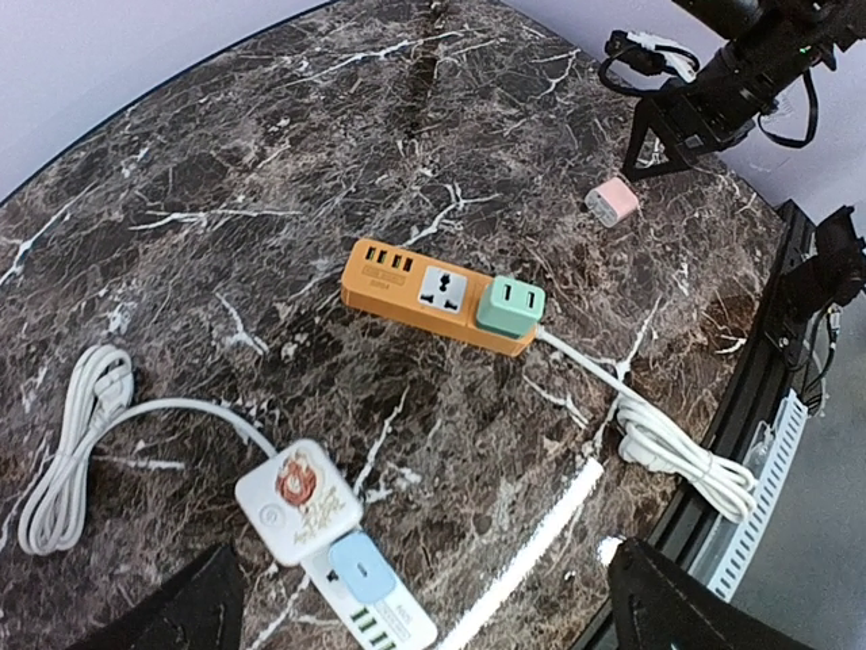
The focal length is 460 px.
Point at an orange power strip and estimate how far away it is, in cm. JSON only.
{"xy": [393, 283], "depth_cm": 35.8}
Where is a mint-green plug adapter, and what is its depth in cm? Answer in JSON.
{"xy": [512, 304], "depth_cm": 31.6}
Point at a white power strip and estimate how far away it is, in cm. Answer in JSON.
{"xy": [393, 623], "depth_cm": 26.4}
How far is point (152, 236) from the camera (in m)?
0.376
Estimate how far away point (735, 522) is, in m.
0.336
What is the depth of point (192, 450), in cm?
31.5
